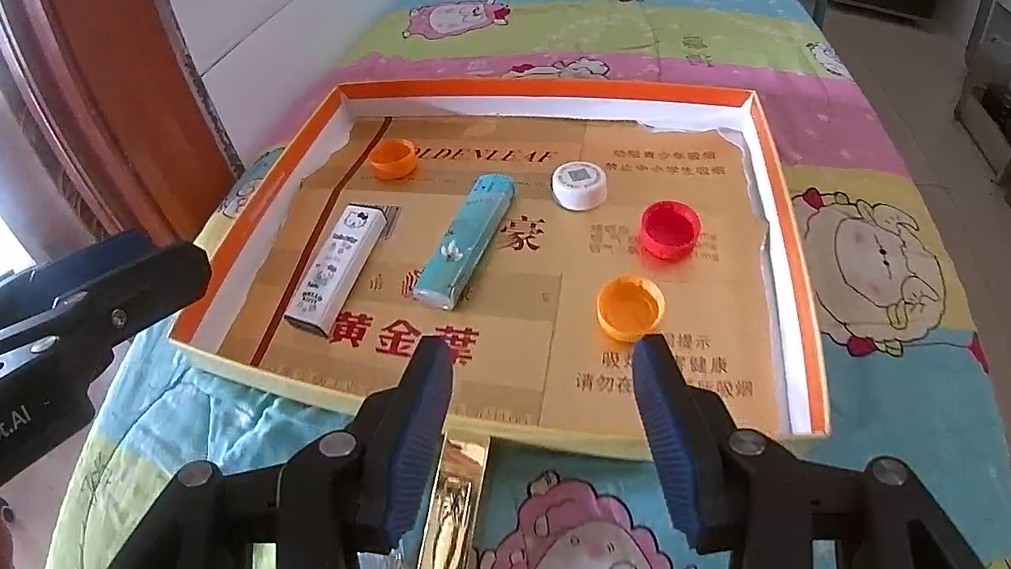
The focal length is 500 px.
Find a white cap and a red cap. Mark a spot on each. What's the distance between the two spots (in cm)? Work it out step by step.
White cap: at (580, 181), depth ≈ 26.9 cm
Red cap: at (670, 225), depth ≈ 25.5 cm
Gap across the image ≈ 5.2 cm
Depth gap = 26.9 − 25.5 = 1.4 cm
Straight-line distance = √(gap across the image² + depth gap²) = √(5.2² + 1.4²) = 5.4 cm
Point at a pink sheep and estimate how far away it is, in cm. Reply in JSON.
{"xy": [454, 17], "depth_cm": 50.0}
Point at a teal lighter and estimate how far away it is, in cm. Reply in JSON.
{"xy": [440, 283], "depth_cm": 23.1}
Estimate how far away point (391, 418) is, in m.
0.09
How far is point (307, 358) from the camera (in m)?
0.22
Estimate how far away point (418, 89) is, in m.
0.34
